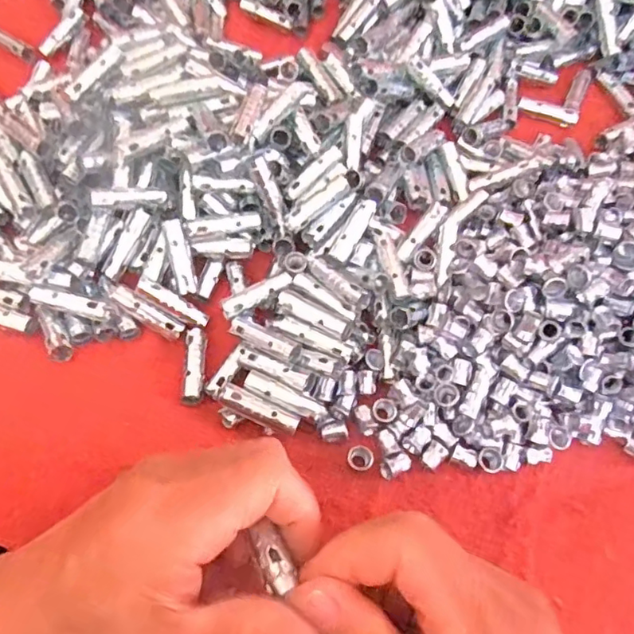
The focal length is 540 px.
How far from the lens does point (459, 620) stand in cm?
15.4

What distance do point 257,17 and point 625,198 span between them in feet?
0.900

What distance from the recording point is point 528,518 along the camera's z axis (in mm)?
253

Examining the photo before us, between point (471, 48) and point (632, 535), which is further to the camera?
point (471, 48)

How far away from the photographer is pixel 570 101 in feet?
1.177

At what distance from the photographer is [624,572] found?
24.5cm

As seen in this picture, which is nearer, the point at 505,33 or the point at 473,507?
the point at 473,507

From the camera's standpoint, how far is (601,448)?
267mm

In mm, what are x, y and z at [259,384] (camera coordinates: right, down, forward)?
(-27, 32, 259)

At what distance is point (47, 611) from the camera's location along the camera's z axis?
0.529 feet

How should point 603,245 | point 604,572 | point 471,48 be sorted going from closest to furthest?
point 604,572 → point 603,245 → point 471,48

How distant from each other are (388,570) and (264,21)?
14.63 inches

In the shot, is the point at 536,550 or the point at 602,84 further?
the point at 602,84

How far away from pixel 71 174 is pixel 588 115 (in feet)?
1.065

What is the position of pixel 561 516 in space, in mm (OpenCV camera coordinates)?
(114, 93, 254)

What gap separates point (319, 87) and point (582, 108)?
179 mm

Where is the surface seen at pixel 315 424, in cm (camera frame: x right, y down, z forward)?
(-0.1, 5.2, 26.5)

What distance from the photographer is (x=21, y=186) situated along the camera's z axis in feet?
0.952

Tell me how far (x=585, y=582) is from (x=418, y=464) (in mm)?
88

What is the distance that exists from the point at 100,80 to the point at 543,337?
27.6 centimetres

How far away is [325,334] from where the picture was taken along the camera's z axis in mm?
272

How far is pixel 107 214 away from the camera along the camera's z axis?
11.36 inches

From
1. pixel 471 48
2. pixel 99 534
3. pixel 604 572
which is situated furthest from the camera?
pixel 471 48
